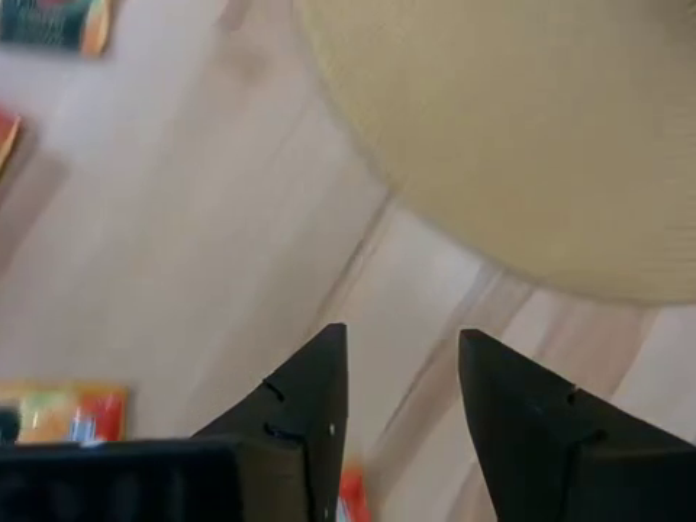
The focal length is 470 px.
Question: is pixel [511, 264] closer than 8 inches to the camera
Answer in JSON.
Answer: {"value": false}

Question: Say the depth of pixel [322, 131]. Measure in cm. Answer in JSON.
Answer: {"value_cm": 26.8}

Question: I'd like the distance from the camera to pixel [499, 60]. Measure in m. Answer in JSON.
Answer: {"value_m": 0.282}

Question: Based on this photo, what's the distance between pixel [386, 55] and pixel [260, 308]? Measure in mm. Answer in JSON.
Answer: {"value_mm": 164}

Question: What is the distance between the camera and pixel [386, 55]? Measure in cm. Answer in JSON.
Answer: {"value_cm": 27.7}

